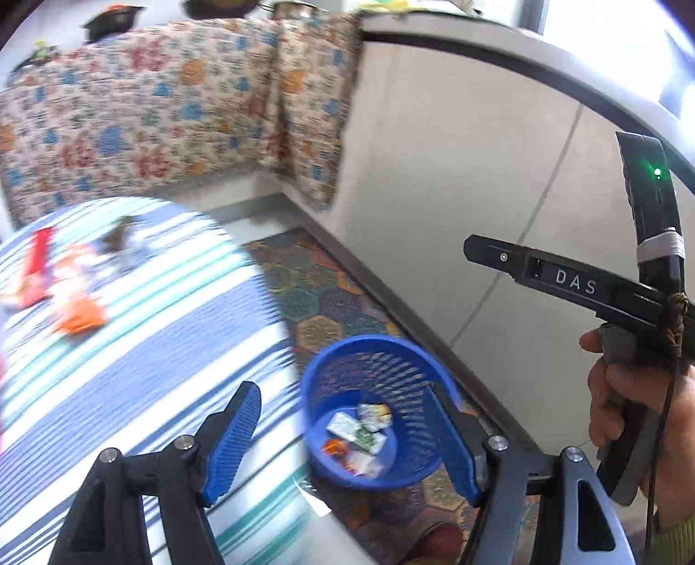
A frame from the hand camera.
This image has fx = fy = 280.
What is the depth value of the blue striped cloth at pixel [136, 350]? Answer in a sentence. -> The distance between the lens and the blue striped cloth at pixel [136, 350] is 0.159 metres.
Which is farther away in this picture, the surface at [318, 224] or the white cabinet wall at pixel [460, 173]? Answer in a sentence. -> Of the surface at [318, 224] and the white cabinet wall at pixel [460, 173], the one farther from the camera is the surface at [318, 224].
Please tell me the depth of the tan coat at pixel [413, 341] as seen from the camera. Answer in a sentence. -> This image doesn't seem to have a tan coat in it.
